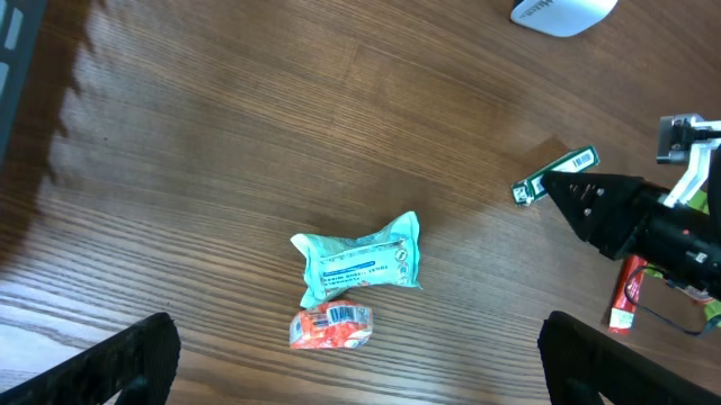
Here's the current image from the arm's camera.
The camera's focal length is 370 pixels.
The orange packet located at (334, 325) sideways from the fingers: how far? [centimeters] Answer in JSON. Count left as positive. -> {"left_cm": 2.5}
By how much should the gripper move forward to bring its tips level with the orange packet located at (334, 325)? [centimeters] Answer in JSON. -> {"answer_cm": 17.7}
how far forward along the approach axis is the teal packet located at (374, 259) relative to the finger tips
[centimeters] Answer in JSON. -> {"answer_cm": 20.8}
Is the teal packet located at (374, 259) positioned to the left or right of the gripper in this frame? Answer in JSON. -> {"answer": "right"}
